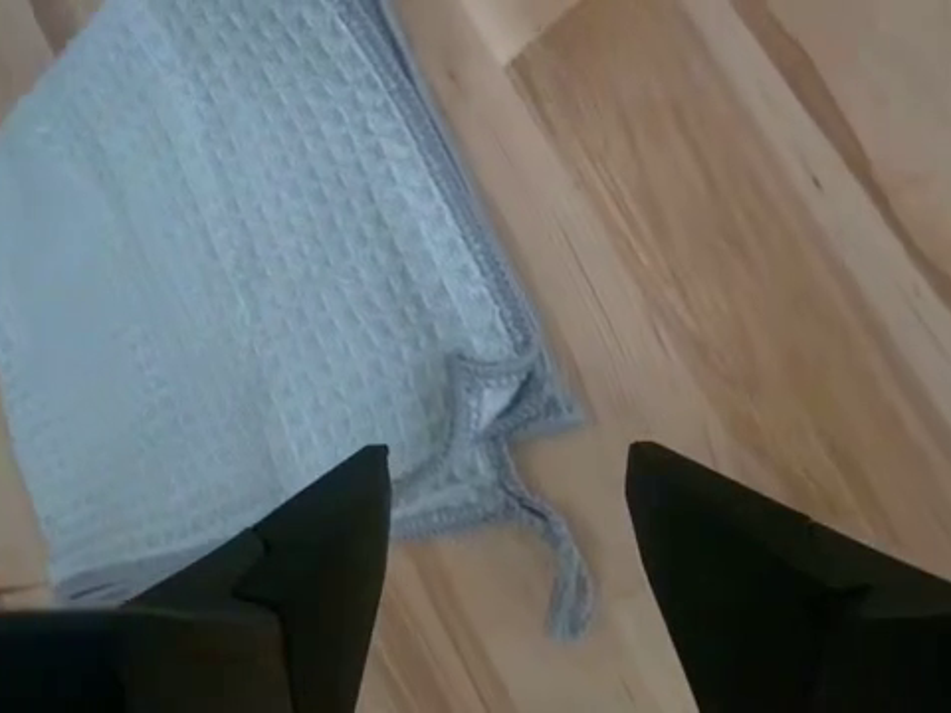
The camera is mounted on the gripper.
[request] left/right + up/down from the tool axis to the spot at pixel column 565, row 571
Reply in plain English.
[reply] Lining the jaws up with the spot at pixel column 565, row 571 requires a translation of 14 millimeters right and 36 millimeters down.
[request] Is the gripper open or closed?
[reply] The gripper is open.
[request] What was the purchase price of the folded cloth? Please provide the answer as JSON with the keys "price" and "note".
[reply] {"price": null, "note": "The purchase price cannot be determined from the photo."}
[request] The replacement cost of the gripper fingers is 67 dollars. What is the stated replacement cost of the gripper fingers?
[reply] 67 dollars.
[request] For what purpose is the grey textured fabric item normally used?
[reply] Wiping or drying surfaces and dishes.
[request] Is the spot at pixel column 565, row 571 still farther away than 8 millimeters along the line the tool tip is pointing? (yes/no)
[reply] Yes
